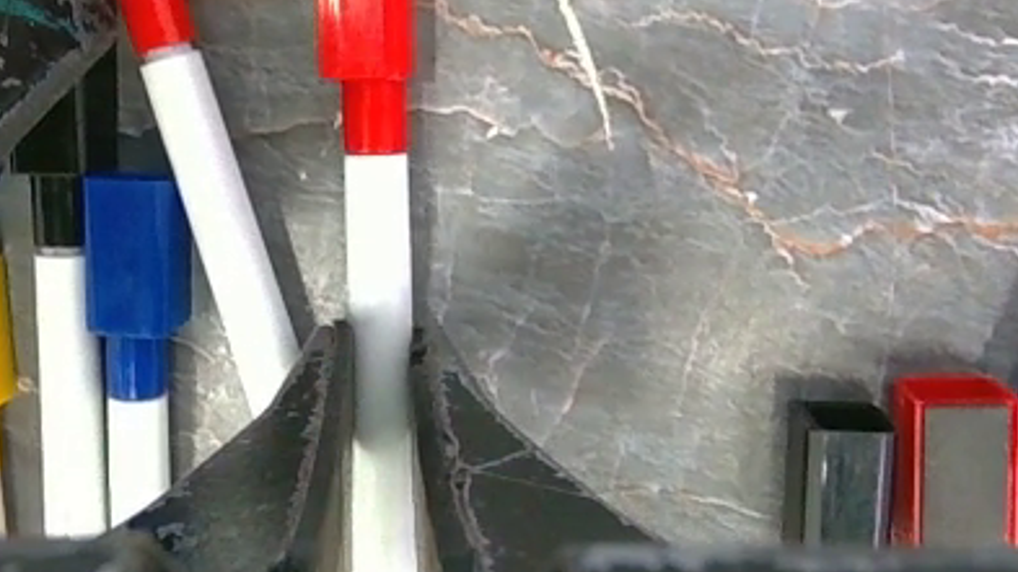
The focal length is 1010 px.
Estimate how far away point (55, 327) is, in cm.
15.3
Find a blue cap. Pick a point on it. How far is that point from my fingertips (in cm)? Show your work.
Where the fingertips would meet: at (383, 360), depth: about 14.9 cm
Blue cap: at (133, 210), depth: about 14.5 cm
Forward = object depth - fingertip depth = 14.5 - 14.9 = -0.4 cm
Right of the fingertips: about -3.6 cm
Down from the fingertips: about -2.2 cm
Distance = sqrt(forward^2 + right^2 + down^2) = sqrt((-0.4)^2 + (-3.6)^2 + (-2.2)^2) = 4.2 cm
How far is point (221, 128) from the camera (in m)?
0.146
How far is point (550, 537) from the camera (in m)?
0.077
